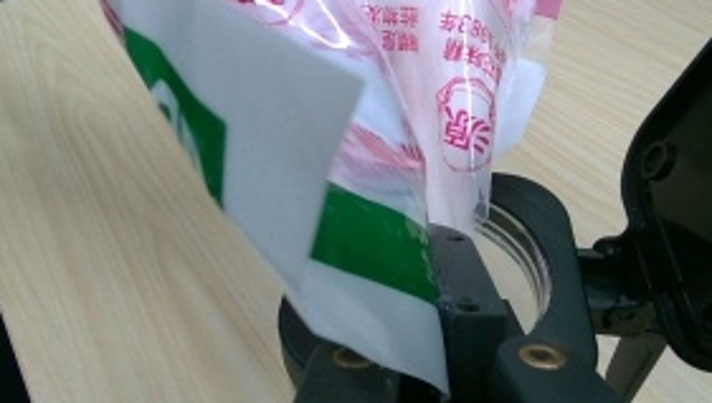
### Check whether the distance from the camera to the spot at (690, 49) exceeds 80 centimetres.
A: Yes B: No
B

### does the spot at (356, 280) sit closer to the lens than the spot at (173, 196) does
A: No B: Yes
B

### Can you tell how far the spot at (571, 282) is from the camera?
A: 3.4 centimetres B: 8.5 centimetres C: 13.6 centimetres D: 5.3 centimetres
C

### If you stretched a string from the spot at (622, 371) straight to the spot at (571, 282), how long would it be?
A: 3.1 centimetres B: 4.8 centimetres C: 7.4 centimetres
B

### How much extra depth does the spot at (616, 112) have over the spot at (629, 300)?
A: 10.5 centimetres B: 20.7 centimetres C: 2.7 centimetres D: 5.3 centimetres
B

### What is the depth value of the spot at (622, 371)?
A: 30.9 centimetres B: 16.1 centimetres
B

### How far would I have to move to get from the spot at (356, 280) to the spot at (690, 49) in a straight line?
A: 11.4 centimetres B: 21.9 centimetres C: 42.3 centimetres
C

